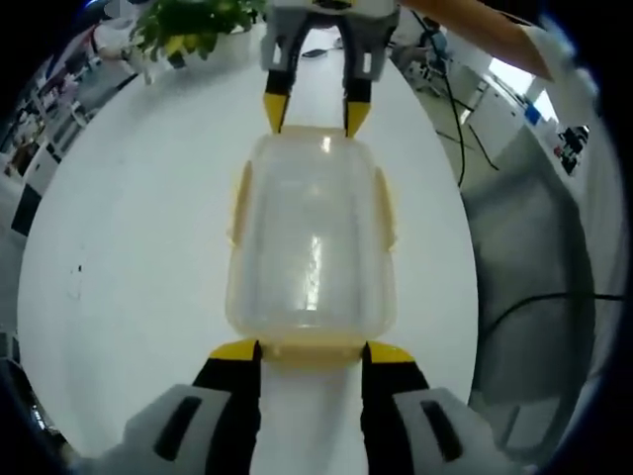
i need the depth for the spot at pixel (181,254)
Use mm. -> Roughly 197 mm
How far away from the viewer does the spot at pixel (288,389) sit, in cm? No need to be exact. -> Roughly 16 cm
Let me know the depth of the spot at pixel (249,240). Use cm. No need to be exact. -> Roughly 18 cm
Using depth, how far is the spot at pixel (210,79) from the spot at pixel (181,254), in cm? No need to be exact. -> Roughly 48 cm
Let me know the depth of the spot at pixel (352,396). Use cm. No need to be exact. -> Roughly 16 cm
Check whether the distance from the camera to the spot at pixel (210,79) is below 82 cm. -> Yes
